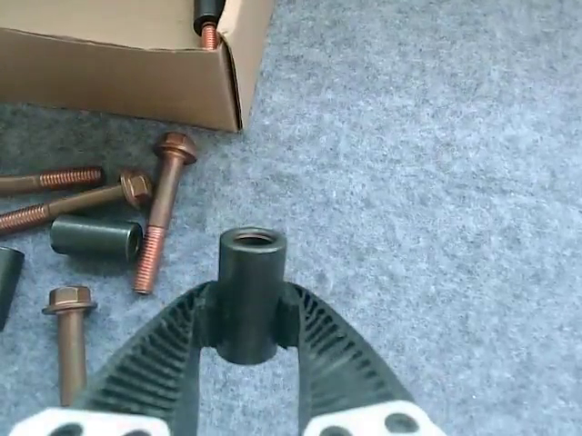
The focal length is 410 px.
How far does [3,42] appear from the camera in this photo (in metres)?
0.155

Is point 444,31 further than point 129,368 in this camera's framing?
Yes

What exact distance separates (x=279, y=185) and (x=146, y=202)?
0.204 ft

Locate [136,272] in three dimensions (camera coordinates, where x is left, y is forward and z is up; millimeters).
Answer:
(70, 180, -24)

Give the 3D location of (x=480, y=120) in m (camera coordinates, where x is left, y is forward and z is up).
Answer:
(-0.094, 0.213, 0.050)

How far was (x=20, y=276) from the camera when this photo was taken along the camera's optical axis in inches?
7.43

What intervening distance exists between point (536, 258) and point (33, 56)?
0.767ft

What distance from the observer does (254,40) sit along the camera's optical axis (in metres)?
0.195

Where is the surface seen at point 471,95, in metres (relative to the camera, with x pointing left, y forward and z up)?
(-0.091, 0.217, 0.064)

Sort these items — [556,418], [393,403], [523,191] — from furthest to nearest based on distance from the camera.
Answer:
[523,191]
[556,418]
[393,403]

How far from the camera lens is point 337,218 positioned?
7.69 inches

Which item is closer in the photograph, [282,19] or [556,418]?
[556,418]

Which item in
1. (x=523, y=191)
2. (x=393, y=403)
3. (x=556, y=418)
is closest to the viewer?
(x=393, y=403)

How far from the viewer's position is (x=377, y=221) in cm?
19.5

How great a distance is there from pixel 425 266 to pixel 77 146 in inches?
7.06

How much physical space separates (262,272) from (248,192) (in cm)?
9.3

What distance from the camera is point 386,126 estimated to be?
8.28 inches

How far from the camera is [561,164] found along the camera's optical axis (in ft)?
0.678

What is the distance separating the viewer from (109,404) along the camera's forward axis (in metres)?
0.079

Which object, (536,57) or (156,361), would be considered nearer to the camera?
(156,361)

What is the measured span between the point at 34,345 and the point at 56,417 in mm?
131

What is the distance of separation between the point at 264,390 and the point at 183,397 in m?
0.095

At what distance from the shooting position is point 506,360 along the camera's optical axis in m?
0.177
